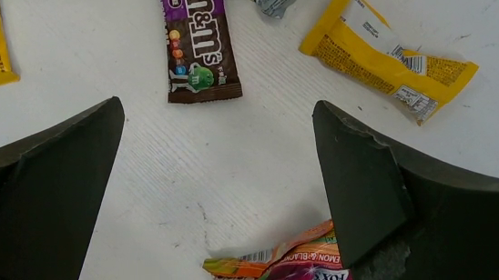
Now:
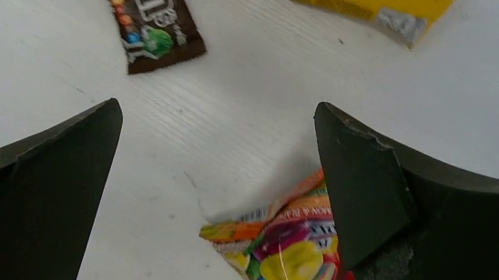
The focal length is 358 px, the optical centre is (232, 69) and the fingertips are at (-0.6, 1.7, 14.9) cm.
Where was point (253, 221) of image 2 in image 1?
[256, 262]
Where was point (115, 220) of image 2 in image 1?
[120, 239]
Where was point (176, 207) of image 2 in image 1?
[182, 236]
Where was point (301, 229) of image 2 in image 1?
[306, 273]
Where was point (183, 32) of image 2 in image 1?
[225, 73]
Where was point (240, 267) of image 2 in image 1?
out of view
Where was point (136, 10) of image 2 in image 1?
[188, 47]
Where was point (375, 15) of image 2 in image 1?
[395, 90]
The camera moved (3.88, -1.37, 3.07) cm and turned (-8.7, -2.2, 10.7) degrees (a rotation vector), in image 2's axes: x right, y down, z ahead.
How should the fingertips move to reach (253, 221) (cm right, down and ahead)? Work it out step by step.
Match in image 1: (256, 262)
Lens distortion: small
With the camera's turn undone = (256, 262) rotated by (8.7, 2.2, -10.7) degrees = (296, 189)
Shift in x = 296 - 253 = 43 px
Pixels from centre = 296 - 232 = 64 px
Depth = (focal length * move right - pixels from centre * move ahead) / shift = (358 * 3.88 - 64 * 3.07) / 43 = (1389.04 - 196.48) / 43 = 1192.56 / 43 = 27.7 cm
Right of the camera = (x - centre x) * depth / focal length = (253 - 232) * 27.7 / 358 = 1.6 cm
Down from the camera = (y - centre y) * depth / focal length = (221 - 69) * 27.7 / 358 = 11.8 cm
Offset = (right, down, depth) - fingertips = (1.6, 11.8, 27.7) - (-0.6, 1.7, 14.9) = (2.2, 10.1, 12.8) cm
Between the fingers? no
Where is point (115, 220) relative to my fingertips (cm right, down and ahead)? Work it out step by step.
Match in image 1: (120, 239)
Lens distortion: small
With the camera's turn undone = (120, 239) rotated by (8.7, 2.2, -10.7) degrees = (167, 190)
Shift in x = 167 - 115 = 52 px
Pixels from centre = 167 - 232 = -65 px
Depth = (focal length * move right - pixels from centre * move ahead) / shift = (358 * 3.88 - (-65) * 3.07) / 52 = (1389.04 - (-199.55)) / 52 = 1588.59 / 52 = 30.5 cm
Right of the camera: about -10.1 cm
Down from the camera: about 13.1 cm
Offset = (right, down, depth) - fingertips = (-10.1, 13.1, 30.5) - (-0.6, 1.7, 14.9) = (-9.5, 11.4, 15.6) cm
Between the fingers? no
